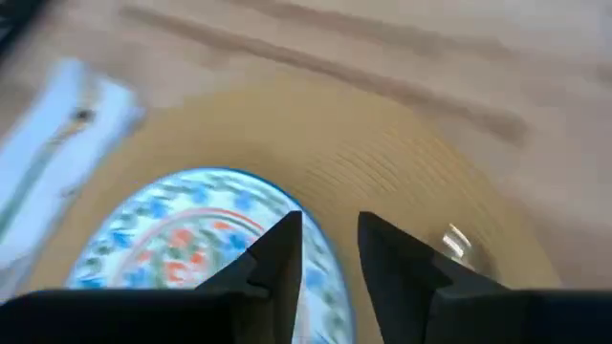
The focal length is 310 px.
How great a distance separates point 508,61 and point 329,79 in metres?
0.122

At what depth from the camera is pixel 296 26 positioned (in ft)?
0.889

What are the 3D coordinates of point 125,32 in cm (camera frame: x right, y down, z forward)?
(-20.2, -15.6, 34.5)

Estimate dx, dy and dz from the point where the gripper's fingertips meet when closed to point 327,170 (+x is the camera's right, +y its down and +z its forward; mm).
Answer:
(3, -20, 104)

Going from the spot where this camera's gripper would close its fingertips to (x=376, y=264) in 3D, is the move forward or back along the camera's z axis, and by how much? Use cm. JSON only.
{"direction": "back", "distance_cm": 2.3}

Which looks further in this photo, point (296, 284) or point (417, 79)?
point (417, 79)

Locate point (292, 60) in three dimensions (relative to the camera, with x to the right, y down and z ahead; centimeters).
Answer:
(-1.2, -9.3, 25.9)

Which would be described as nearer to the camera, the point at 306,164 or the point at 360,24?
the point at 306,164

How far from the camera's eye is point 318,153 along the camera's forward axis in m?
0.220

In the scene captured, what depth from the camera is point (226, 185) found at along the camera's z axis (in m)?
0.218

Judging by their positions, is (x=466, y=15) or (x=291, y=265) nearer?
(x=291, y=265)

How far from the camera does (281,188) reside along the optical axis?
21.8cm

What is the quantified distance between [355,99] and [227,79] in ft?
0.387

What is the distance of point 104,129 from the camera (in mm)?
285

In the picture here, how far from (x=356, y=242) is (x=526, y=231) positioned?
92 mm

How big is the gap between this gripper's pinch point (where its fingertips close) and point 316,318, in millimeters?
93

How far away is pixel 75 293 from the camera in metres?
0.035

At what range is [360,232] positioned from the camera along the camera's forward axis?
101mm

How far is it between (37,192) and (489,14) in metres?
0.403

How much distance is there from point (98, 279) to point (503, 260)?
267mm

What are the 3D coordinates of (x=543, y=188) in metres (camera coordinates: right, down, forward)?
(0.133, 0.009, 0.173)

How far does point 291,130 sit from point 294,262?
0.550ft

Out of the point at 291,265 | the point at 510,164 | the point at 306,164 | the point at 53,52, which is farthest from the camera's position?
the point at 53,52

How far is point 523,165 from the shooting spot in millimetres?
180

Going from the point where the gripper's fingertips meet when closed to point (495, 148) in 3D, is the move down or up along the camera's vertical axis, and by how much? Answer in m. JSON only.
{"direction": "up", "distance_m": 0.033}

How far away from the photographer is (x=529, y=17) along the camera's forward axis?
211 millimetres

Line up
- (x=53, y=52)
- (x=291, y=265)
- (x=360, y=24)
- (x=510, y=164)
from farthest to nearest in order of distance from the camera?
(x=53, y=52) → (x=360, y=24) → (x=510, y=164) → (x=291, y=265)
